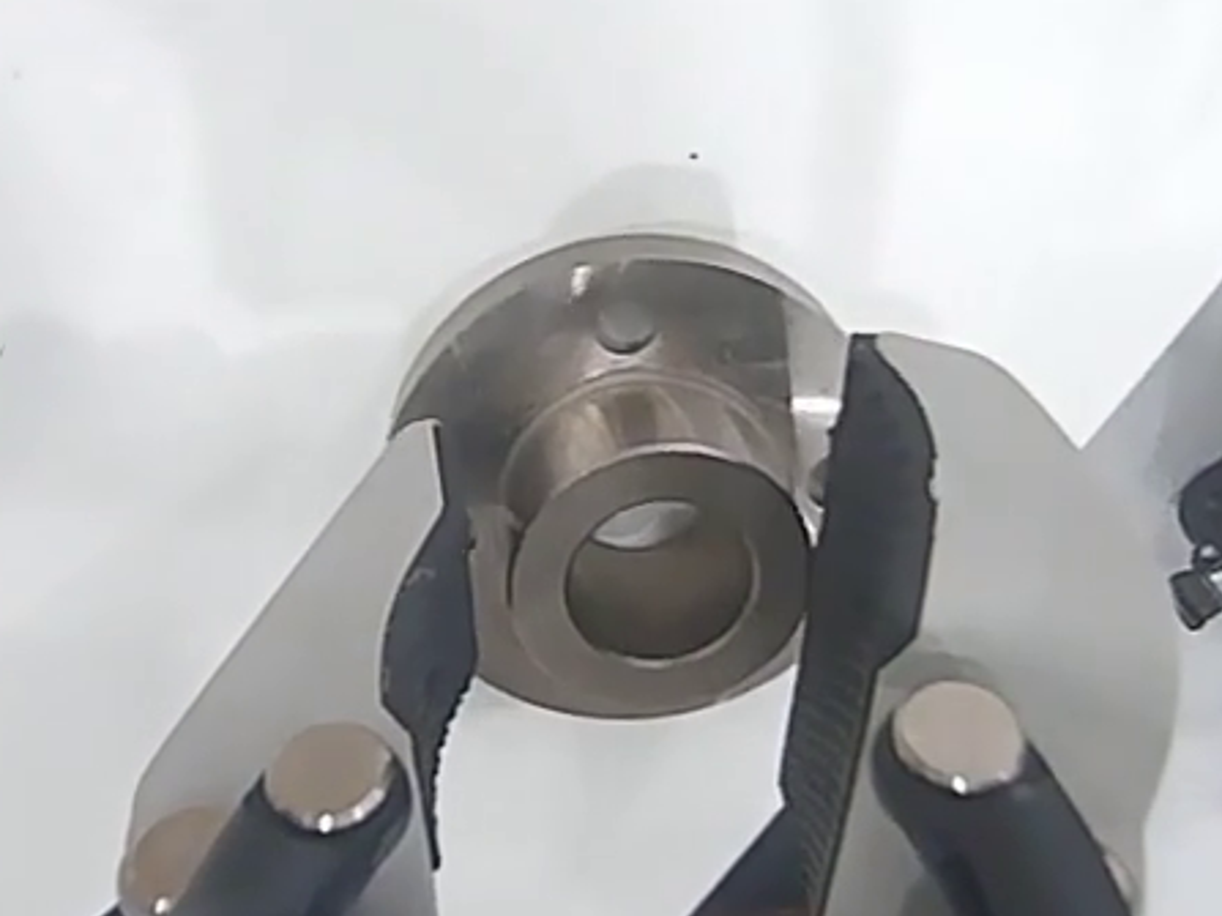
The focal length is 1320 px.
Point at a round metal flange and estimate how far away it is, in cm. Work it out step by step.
Position in the image: (635, 400)
Edge pixels: (567, 709), (644, 236)
Apparent size = sqrt((644 - 567)**2 + (709 - 236)**2) = 479 px
Actual size ~ 4.7 cm
Distance from the camera = focal length * actual size / apparent size = 1320 * 4.7 / 479 = 13.0 cm
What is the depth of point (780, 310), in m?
0.132
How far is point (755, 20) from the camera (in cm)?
12.6
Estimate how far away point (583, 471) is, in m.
0.119
